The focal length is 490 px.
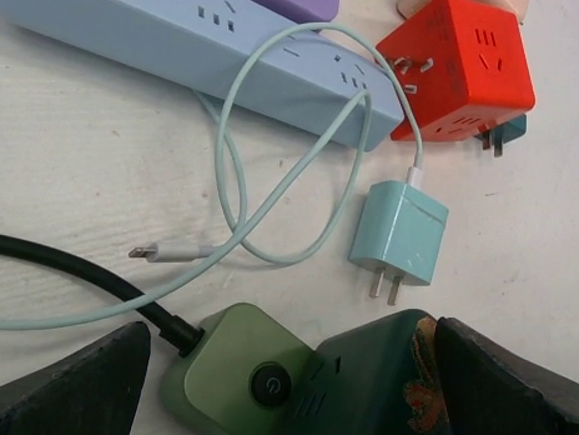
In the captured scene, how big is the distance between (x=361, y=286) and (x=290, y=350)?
84 millimetres

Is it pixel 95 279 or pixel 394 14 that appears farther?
pixel 394 14

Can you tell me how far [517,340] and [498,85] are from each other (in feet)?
0.535

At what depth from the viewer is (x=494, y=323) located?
0.974ft

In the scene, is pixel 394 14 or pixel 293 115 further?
pixel 394 14

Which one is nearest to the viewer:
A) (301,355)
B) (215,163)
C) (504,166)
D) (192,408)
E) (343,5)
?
(192,408)

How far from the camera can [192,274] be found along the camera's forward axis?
0.177 m

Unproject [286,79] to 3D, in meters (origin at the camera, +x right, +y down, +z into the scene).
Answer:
(-0.001, -0.058, 0.208)

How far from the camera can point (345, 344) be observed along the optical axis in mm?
162

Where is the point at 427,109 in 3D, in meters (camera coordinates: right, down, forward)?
(0.074, -0.058, 0.261)

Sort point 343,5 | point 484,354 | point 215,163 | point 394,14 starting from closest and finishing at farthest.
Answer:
point 484,354 → point 215,163 → point 343,5 → point 394,14

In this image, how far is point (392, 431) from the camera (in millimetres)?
120

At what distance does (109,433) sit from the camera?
4.65 inches

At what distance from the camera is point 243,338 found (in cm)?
17.0

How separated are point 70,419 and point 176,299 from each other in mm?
103

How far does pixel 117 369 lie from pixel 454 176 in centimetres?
24.4

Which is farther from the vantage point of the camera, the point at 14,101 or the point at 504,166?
the point at 504,166

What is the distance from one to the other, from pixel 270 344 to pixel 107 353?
0.067 metres

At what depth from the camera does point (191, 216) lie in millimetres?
214

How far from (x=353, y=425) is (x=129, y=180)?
135 mm

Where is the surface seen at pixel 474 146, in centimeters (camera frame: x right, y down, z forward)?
(12.5, -4.7, 32.3)

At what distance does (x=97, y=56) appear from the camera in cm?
21.0

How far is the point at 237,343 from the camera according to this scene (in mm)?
169
